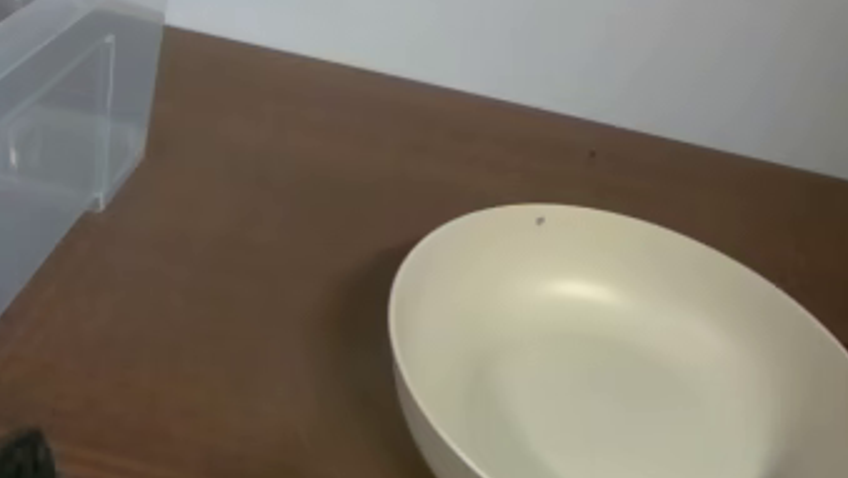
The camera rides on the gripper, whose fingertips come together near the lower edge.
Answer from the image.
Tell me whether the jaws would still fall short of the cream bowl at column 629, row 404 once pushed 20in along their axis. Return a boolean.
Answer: False
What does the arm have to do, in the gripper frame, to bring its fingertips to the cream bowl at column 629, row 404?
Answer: 8cm right, 17cm down, 22cm forward.
